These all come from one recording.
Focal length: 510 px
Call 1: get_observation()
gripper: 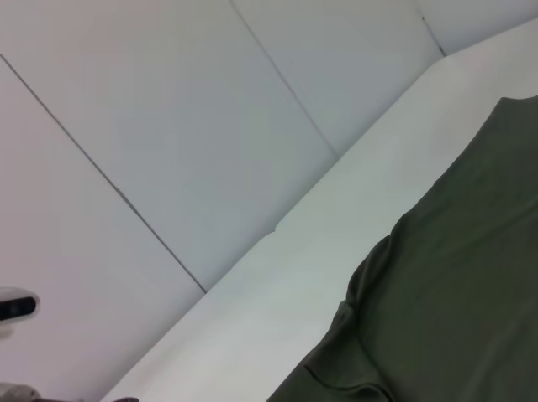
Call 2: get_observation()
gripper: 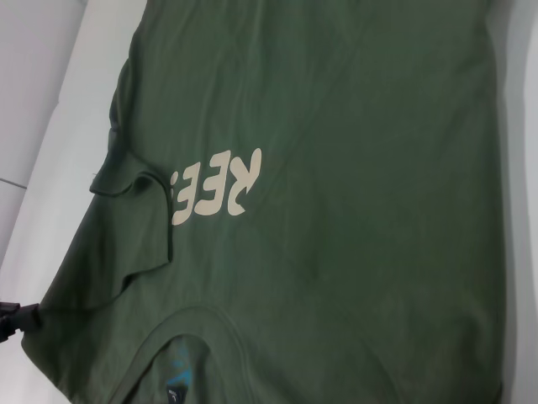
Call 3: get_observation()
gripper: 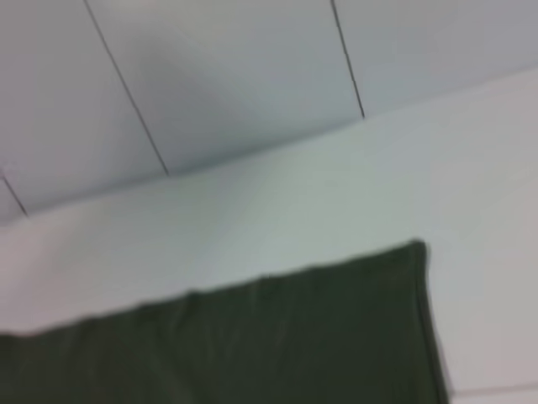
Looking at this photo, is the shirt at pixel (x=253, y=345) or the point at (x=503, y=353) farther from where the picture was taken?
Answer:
the shirt at pixel (x=253, y=345)
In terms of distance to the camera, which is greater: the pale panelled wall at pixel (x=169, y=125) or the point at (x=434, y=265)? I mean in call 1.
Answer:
the pale panelled wall at pixel (x=169, y=125)
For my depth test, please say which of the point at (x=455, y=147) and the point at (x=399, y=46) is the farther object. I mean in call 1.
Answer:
the point at (x=399, y=46)
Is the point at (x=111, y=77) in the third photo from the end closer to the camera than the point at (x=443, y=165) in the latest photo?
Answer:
no
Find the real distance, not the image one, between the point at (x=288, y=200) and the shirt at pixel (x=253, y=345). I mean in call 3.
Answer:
11.2 inches
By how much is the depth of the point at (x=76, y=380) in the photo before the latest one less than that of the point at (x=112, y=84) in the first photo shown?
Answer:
13.9 inches
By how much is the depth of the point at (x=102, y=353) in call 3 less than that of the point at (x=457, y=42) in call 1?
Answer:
23.2 inches
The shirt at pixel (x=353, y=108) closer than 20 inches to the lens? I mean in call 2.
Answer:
yes
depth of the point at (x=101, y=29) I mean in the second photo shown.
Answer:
33.8 inches
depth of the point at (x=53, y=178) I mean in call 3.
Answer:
41.8 inches
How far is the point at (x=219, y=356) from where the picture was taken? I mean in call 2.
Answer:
12.9 inches
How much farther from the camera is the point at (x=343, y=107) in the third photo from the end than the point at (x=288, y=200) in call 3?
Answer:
13.7 inches
